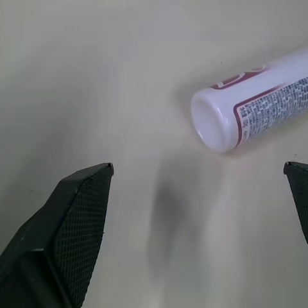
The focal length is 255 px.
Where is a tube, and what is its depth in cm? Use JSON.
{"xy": [276, 96], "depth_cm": 14.9}
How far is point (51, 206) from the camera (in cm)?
6.4
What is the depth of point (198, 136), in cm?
16.9
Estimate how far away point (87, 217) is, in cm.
7.4
